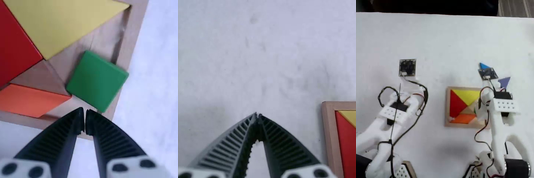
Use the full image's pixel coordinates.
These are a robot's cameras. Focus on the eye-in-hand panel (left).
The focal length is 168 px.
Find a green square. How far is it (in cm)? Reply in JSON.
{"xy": [97, 81], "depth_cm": 13.4}
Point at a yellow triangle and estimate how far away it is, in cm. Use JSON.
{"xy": [66, 22], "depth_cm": 12.1}
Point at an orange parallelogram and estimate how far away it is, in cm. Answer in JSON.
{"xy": [24, 100], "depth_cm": 14.2}
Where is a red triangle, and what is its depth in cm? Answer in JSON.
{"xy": [3, 48], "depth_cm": 12.6}
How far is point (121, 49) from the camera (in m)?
0.130
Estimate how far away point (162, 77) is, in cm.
14.0
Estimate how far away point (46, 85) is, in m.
0.137
